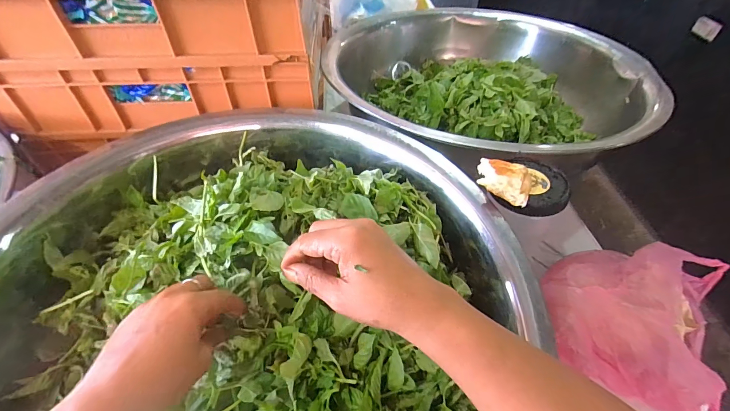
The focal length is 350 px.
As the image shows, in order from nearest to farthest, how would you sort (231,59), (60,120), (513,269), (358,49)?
1. (513,269)
2. (231,59)
3. (60,120)
4. (358,49)

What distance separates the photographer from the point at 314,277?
276 millimetres

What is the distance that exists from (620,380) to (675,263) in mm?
163

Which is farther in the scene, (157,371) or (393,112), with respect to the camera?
(393,112)

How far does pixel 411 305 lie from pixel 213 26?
0.45m

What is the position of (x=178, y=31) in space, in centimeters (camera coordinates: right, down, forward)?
(-25.2, -23.6, 48.4)

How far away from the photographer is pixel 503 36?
0.84 m

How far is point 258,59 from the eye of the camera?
50.7cm

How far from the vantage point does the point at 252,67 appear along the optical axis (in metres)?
0.52

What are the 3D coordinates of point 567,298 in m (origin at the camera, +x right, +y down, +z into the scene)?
(0.245, 0.113, 0.418)

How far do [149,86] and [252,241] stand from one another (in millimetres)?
359

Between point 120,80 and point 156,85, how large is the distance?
0.05 metres

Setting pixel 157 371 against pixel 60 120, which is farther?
pixel 60 120

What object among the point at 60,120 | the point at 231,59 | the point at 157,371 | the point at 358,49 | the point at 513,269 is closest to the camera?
the point at 157,371

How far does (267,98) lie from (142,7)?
18.8 cm

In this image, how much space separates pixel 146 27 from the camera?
1.561 feet

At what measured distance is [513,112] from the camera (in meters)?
0.60

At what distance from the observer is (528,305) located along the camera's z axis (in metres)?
0.33

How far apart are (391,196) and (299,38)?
266mm

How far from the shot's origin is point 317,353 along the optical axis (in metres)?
0.32

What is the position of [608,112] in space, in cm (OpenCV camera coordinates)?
(48.1, -18.4, 67.8)

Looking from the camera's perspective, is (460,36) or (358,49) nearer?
(358,49)

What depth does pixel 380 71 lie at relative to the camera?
82.5 cm
